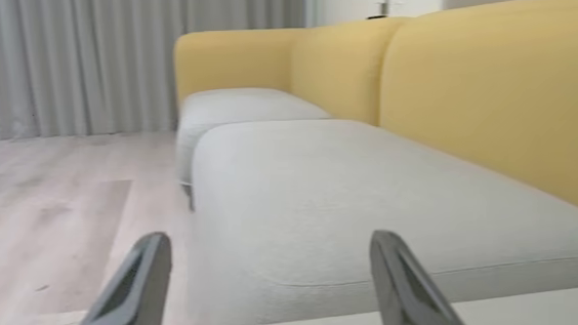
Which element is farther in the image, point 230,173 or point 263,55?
point 263,55

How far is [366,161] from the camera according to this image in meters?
0.957

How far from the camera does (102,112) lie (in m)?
3.428

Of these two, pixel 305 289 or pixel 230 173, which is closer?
pixel 305 289

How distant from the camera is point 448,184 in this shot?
0.810 meters

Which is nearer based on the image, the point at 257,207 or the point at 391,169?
the point at 257,207

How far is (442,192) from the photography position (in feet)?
2.491

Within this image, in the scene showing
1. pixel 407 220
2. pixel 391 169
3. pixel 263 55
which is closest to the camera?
pixel 407 220

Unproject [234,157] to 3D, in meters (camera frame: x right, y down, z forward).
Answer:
(-0.119, -0.010, 1.085)

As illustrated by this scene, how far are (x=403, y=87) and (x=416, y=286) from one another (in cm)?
144.2

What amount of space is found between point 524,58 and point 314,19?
2.544 m

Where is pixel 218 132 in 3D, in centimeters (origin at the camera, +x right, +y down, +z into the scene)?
(-19.7, -8.2, 141.3)

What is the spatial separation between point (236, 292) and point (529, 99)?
2.215 feet

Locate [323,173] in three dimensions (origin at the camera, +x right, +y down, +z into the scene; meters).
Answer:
(0.058, 0.020, 0.864)

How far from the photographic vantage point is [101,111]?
11.226ft

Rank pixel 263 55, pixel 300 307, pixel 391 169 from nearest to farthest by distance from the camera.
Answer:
1. pixel 300 307
2. pixel 391 169
3. pixel 263 55

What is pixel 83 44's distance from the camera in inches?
130.83

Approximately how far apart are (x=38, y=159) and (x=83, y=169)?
42.4cm

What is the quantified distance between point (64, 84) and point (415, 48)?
2.664m

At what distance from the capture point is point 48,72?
3300 millimetres

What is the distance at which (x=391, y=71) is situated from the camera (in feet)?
5.125

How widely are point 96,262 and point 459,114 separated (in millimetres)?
1029

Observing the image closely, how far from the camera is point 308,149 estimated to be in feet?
3.554
